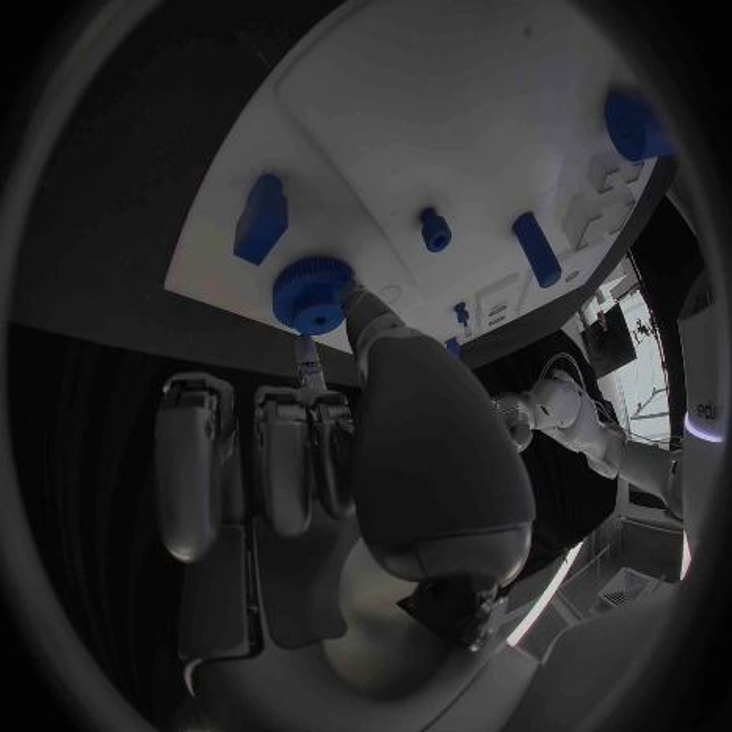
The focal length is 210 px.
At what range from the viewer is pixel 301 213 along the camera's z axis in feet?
0.29

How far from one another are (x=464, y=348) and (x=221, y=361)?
0.42 meters

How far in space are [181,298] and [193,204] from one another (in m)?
0.07

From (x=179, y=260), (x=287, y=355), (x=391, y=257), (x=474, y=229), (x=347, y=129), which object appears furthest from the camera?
(x=287, y=355)

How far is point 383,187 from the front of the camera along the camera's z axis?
2.95 inches

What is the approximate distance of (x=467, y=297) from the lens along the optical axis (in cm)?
21.0

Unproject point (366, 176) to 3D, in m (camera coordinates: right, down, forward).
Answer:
(0.000, -0.058, 0.069)

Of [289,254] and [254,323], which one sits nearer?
[289,254]

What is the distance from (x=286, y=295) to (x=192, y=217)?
2.53 inches

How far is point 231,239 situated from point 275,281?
0.04 m

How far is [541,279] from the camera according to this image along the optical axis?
94mm

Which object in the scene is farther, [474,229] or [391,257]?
[391,257]

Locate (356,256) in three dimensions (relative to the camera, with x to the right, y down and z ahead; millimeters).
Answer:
(-6, -55, 126)

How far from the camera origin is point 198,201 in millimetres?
65

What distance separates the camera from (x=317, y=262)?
0.11 meters

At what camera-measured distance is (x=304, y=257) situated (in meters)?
0.12

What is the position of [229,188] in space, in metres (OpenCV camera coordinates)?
(-0.057, -0.060, 0.066)

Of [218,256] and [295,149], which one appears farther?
[218,256]

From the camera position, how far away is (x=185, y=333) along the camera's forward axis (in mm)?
137

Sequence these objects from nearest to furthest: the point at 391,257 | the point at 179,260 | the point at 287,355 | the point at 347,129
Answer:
the point at 347,129
the point at 179,260
the point at 391,257
the point at 287,355

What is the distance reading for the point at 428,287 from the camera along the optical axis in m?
0.15

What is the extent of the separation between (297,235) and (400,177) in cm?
5.8

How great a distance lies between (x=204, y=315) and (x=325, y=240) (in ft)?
0.35
